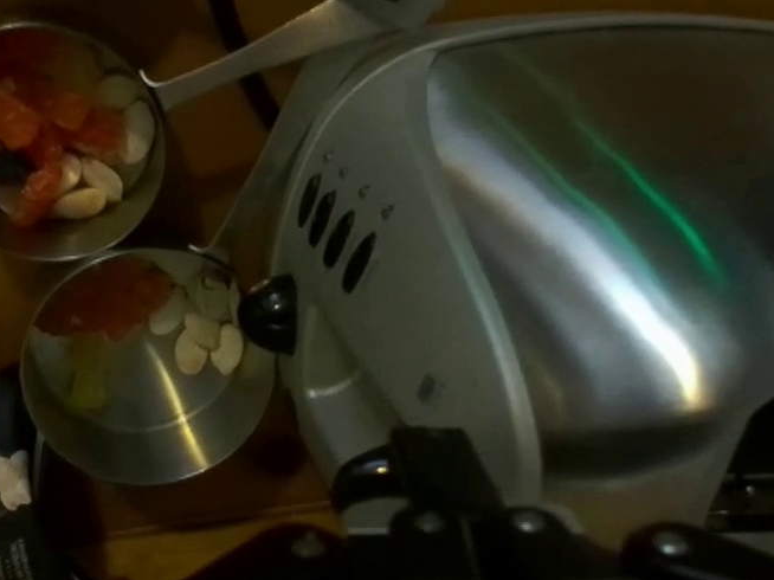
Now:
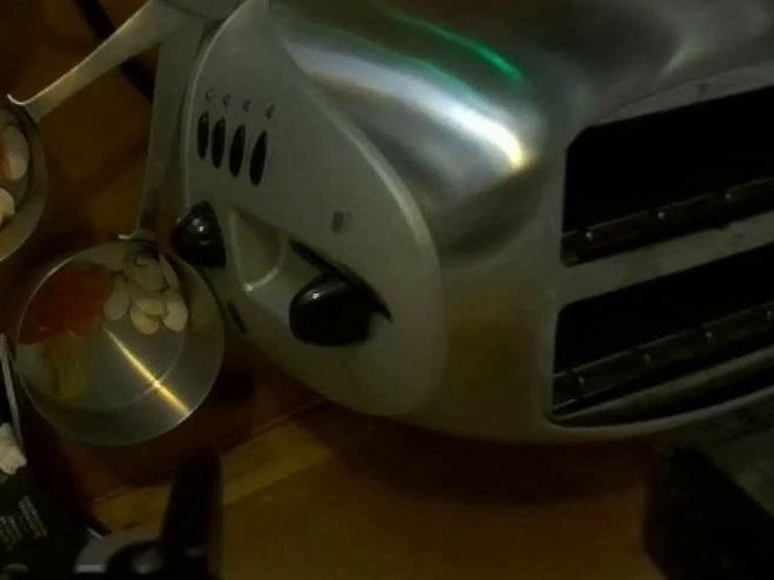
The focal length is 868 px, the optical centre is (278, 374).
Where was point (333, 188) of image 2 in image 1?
[436, 344]
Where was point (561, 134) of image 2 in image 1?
[758, 382]
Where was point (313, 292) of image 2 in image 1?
[377, 464]
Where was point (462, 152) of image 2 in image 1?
[619, 355]
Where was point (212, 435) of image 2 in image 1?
[248, 502]
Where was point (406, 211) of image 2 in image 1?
[518, 413]
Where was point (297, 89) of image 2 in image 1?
[430, 198]
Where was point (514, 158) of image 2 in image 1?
[686, 391]
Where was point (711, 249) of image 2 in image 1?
out of view
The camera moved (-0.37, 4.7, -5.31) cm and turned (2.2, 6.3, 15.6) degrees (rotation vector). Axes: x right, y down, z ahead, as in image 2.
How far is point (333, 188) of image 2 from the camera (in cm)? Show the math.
Same point in image 1: (436, 344)
Lens distortion: small
Corrected for the turn = (436, 344) rotated by (-2.2, -6.3, -15.6) degrees = (331, 349)
Disparity in y = 349 − 188 = 161 px
Pixels from centre = 349 − 374 = -25 px
Depth = (focal length × move down − pixels from centre × move ahead) ÷ disparity = (868 × 4.7 − (-25) × (-5.31)) ÷ 161 = (4079.6 − 132.75) ÷ 161 = 3946.85 ÷ 161 = 24.5 cm
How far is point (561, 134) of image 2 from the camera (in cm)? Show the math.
Same point in image 1: (758, 382)
Lens distortion: small
Corrected for the turn = (758, 382) rotated by (-2.2, -6.3, -15.6) degrees = (630, 304)
Disparity in y = 304 − 134 = 170 px
Pixels from centre = 304 − 374 = -70 px
Depth = (focal length × move down − pixels from centre × move ahead) ÷ disparity = (868 × 4.7 − (-70) × (-5.31)) ÷ 170 = (4079.6 − 371.7) ÷ 170 = 3707.9 ÷ 170 = 21.8 cm
